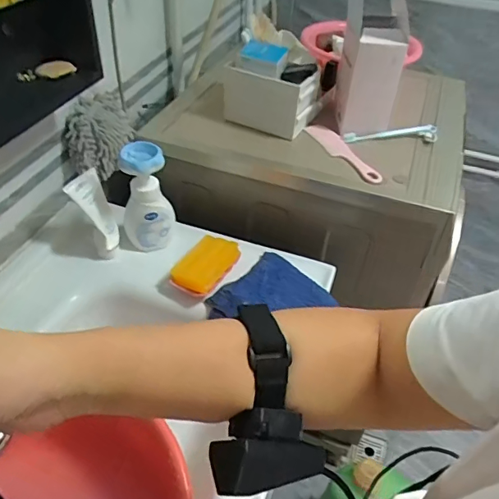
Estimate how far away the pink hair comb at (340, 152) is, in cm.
89.8
